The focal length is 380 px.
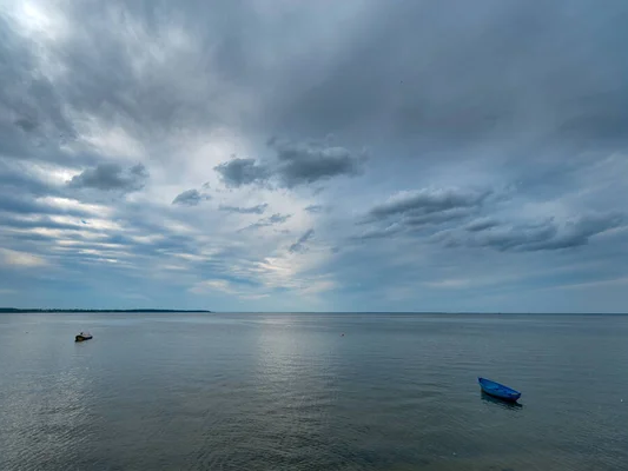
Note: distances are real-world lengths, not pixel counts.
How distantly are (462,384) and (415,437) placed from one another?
22.8m

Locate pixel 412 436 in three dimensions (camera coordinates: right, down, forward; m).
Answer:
(7.68, 15.76, 29.85)

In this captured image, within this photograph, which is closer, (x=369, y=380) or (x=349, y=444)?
(x=349, y=444)

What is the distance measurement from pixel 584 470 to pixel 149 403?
36.6 m

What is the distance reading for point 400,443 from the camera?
2829cm

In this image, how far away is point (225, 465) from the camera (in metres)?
24.3

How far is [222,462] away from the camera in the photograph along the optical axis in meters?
24.8

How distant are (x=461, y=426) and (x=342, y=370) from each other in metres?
27.3

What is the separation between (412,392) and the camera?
43.9m

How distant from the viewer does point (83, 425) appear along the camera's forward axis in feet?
101

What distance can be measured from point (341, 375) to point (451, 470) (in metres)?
31.1

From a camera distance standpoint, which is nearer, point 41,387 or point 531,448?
point 531,448

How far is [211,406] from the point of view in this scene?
3707 cm

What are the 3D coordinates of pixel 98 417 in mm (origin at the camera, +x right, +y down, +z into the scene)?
(-19286, 16353, 33135)

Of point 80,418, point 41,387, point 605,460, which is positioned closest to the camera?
point 605,460

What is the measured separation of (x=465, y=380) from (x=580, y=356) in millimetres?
42790

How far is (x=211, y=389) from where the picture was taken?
44.6 metres

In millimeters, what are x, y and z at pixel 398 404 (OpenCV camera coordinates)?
(8545, 17258, 38762)

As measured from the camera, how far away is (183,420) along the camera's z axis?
3249 cm

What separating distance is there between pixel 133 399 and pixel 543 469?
3679 centimetres

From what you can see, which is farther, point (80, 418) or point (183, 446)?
point (80, 418)

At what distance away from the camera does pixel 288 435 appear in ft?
98.1

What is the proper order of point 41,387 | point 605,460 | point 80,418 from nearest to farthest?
point 605,460 < point 80,418 < point 41,387
